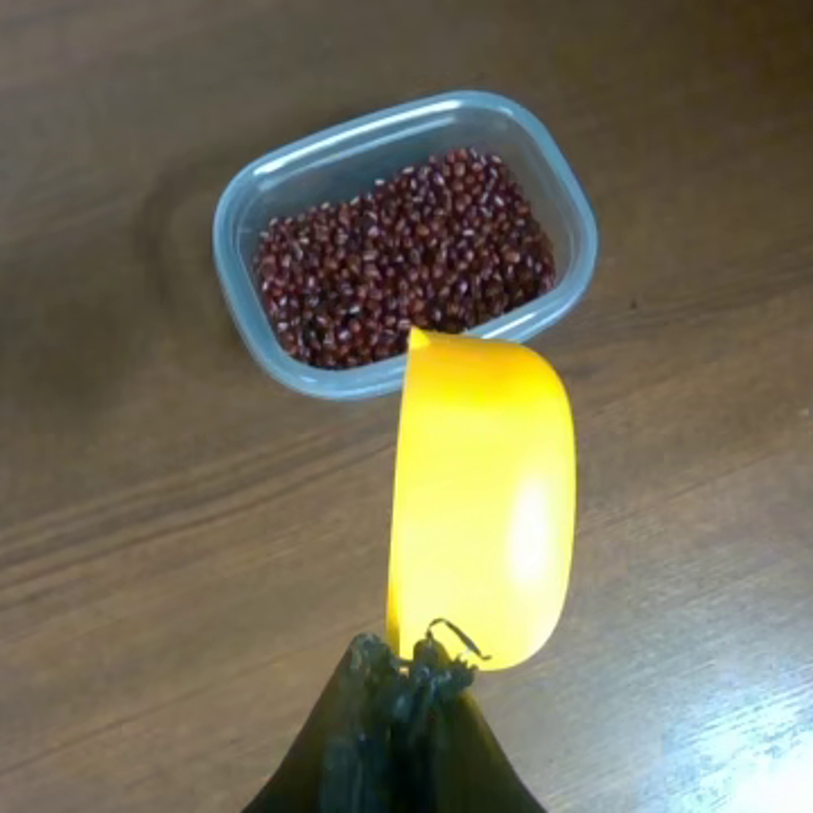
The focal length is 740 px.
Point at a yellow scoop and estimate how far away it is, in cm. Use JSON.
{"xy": [484, 516], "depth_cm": 10.1}
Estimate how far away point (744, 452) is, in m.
0.38
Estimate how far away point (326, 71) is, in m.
0.42
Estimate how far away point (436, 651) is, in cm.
8.7
